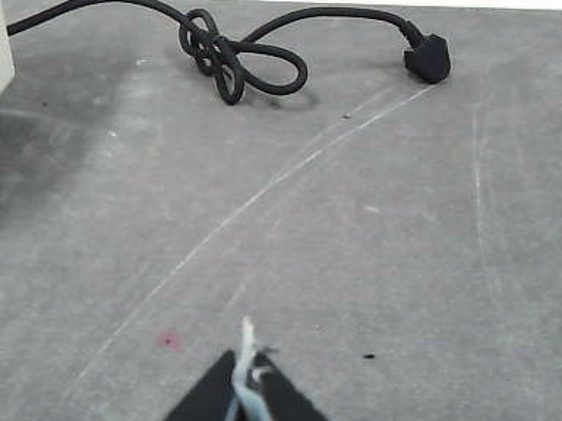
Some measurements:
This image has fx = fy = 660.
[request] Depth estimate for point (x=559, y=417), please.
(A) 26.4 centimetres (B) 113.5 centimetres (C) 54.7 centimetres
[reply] A
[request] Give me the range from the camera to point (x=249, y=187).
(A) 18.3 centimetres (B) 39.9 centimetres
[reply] B
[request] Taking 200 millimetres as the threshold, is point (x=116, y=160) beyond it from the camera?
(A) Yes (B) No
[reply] A
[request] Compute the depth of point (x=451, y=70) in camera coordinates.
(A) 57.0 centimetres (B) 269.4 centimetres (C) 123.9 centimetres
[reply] A
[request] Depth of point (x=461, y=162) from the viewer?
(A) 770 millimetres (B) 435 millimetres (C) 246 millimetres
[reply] B
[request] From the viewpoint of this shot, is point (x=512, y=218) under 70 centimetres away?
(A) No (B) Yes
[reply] B
